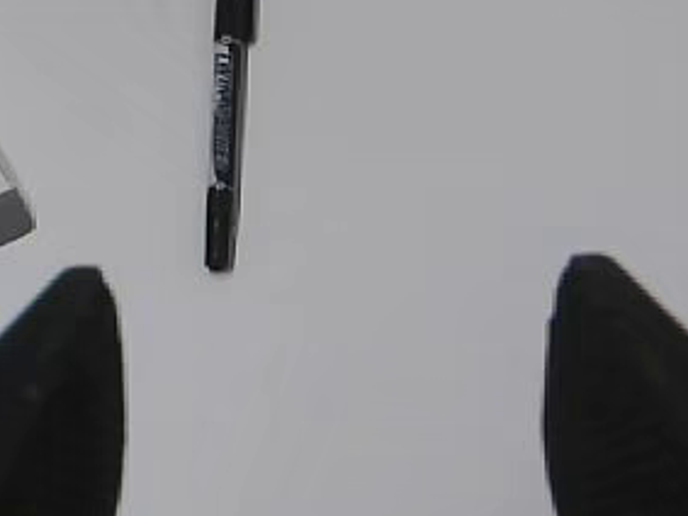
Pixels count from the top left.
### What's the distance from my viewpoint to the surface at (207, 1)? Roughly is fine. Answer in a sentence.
In this image, the depth of the surface at (207, 1) is roughly 44 cm.

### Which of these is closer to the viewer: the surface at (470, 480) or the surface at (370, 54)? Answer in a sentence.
Of the surface at (470, 480) and the surface at (370, 54), nearest the camera position is the surface at (470, 480).

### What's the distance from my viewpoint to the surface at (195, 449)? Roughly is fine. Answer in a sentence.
The camera sees the surface at (195, 449) at a depth of 35 cm.

